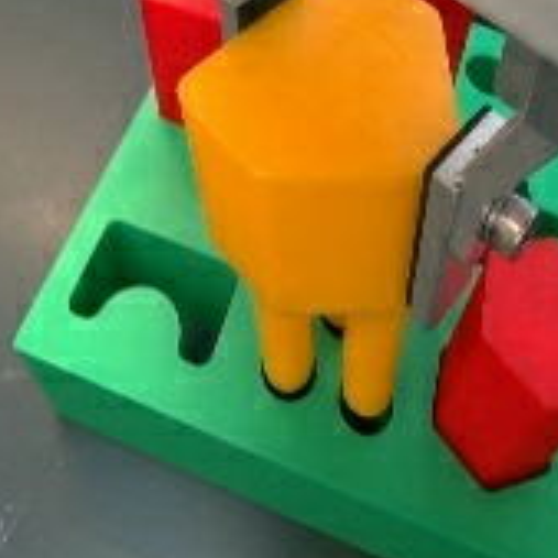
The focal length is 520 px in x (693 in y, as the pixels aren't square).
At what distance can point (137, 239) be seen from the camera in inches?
9.36

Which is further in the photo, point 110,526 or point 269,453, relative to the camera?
point 110,526

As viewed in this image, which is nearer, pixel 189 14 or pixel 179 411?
pixel 179 411

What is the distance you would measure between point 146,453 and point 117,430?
0.69 inches

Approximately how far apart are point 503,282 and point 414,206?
65 mm

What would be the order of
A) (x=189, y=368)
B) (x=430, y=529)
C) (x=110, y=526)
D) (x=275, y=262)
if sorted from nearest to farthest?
(x=275, y=262) → (x=430, y=529) → (x=189, y=368) → (x=110, y=526)

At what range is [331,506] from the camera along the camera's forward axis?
199 mm

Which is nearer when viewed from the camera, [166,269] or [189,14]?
[189,14]

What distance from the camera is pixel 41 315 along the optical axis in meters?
0.214

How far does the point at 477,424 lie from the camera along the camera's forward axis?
0.174 m

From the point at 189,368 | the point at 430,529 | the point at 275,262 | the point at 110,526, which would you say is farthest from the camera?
the point at 110,526

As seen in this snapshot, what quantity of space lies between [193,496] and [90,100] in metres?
0.206

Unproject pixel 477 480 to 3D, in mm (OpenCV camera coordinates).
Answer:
(75, 58, 188)

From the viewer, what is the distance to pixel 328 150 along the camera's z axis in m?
0.116

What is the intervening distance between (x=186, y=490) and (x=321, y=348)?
8.1cm

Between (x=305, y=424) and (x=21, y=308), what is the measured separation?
16.3cm

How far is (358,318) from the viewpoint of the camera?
155 millimetres

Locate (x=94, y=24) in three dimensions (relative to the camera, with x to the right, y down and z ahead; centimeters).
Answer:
(-12.6, -13.1, 36.9)

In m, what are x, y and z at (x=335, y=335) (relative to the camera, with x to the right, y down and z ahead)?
(0.024, 0.018, 0.213)

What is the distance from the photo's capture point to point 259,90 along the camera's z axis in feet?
0.421

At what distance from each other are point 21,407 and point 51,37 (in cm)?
20.3

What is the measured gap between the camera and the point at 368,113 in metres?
0.121

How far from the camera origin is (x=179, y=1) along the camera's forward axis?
218mm
